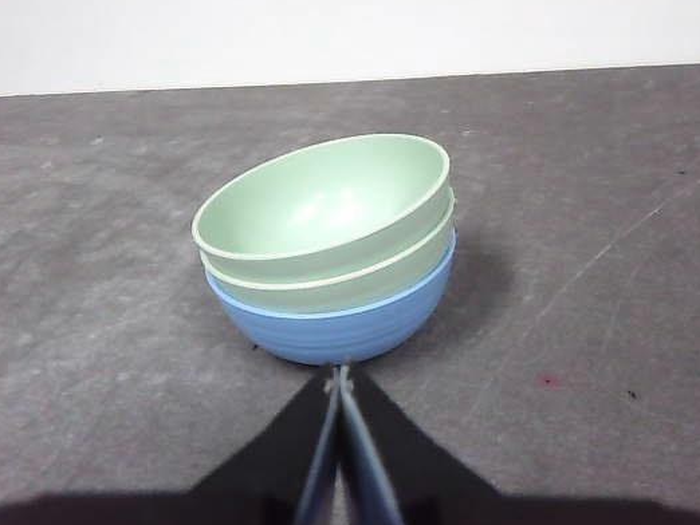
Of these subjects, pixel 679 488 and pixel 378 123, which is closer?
pixel 679 488

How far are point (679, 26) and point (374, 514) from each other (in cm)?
71.7

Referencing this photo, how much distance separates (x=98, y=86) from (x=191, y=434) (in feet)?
2.415

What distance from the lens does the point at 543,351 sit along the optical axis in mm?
315

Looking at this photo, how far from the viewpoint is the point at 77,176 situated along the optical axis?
0.607 meters

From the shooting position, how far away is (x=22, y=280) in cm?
44.0

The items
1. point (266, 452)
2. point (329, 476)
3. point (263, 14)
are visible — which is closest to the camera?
point (266, 452)

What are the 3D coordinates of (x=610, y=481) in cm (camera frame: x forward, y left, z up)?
(24.8, -10.5, -8.9)

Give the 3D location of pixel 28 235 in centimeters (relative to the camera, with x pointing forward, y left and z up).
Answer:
(50.5, 26.9, 2.3)

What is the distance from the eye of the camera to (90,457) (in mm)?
289

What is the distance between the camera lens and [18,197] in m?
0.579

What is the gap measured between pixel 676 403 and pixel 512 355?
75 mm

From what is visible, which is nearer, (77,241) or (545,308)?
(545,308)

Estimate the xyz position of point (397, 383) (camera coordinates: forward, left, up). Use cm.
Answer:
(30.7, -2.4, -6.2)

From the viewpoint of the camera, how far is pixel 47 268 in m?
0.450

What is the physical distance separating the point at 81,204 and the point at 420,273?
1.261 ft

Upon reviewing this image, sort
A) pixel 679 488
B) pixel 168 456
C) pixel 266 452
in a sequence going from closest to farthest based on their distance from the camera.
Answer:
pixel 266 452 → pixel 679 488 → pixel 168 456

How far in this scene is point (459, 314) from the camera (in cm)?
35.0

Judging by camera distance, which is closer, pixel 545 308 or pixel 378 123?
pixel 545 308

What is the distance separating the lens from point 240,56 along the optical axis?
0.798 m

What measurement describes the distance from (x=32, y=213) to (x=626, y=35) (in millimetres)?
633

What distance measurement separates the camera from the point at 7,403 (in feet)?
1.069

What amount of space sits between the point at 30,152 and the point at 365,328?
578mm
